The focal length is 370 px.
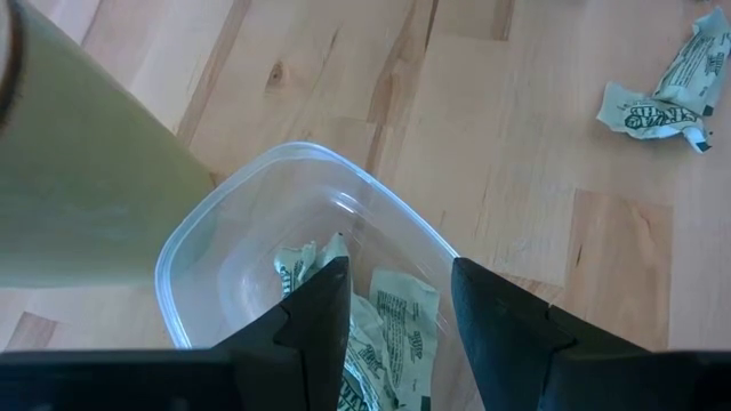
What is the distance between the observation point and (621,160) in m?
0.179

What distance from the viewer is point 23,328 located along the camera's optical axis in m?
0.194

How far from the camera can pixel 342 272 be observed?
94mm

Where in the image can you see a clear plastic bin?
(229, 239)

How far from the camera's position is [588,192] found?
0.580ft

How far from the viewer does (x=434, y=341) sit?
16.1cm

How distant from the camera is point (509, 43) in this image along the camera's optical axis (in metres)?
0.205

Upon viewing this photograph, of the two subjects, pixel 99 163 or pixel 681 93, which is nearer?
pixel 99 163

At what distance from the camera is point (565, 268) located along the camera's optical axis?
0.168 metres

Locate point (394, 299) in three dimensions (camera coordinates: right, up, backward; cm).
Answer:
(1.1, -4.0, -16.3)

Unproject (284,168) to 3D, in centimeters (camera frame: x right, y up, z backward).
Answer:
(-4.5, 2.2, -20.0)

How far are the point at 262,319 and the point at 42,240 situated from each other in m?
0.086

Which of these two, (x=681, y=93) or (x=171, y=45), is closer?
(x=681, y=93)

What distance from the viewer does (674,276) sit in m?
0.162

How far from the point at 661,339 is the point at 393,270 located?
118 millimetres

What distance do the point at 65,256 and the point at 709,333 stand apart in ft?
0.813

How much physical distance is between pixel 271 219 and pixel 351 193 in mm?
44

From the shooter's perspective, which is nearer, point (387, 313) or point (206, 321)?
point (387, 313)
